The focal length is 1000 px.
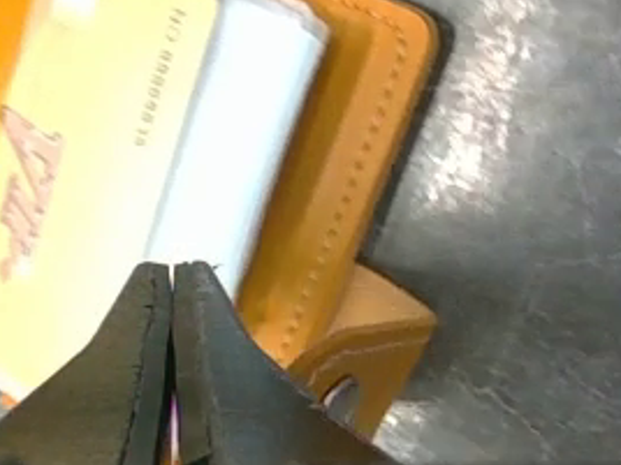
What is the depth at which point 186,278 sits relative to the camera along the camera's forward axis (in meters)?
0.133

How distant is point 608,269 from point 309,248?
4.3 centimetres

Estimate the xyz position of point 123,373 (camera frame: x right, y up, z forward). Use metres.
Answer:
(-0.019, -0.014, 0.098)

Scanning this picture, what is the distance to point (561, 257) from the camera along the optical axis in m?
0.146

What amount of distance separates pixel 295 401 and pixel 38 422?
0.023 m

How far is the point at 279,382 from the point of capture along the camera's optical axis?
0.320ft

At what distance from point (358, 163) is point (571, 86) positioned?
32 mm

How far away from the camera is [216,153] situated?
15.8 cm

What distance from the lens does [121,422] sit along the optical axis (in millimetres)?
86

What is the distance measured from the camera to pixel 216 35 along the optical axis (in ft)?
0.510

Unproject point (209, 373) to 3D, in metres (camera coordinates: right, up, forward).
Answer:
(-0.010, -0.014, 0.099)

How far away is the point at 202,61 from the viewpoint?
157 millimetres

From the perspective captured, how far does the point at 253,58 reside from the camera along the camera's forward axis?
0.500 ft

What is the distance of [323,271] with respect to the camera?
6.10 inches

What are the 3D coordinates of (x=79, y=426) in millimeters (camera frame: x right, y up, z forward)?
(-20, -17, 84)

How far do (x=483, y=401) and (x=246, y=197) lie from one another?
4.7 cm

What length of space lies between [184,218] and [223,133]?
16 millimetres
